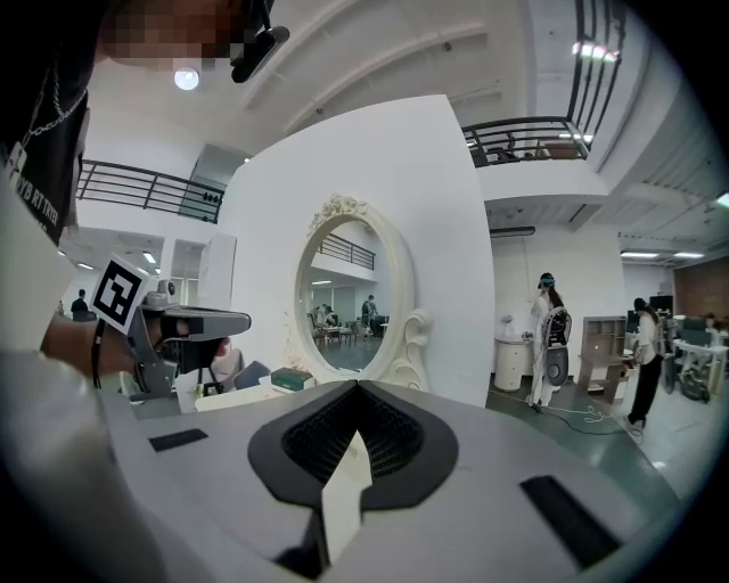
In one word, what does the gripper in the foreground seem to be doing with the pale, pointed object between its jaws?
Holding

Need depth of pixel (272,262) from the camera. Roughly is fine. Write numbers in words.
Nine hundred forty-eight millimetres

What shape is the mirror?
Oval

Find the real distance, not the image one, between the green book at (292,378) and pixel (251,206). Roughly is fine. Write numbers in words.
One thousand five hundred sixty-two millimetres

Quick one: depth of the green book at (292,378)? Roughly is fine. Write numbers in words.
Six hundred thirteen millimetres

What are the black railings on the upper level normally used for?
They keep people from falling off the edge.

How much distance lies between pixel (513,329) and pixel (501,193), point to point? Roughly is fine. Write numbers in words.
Two thousand forty-one millimetres

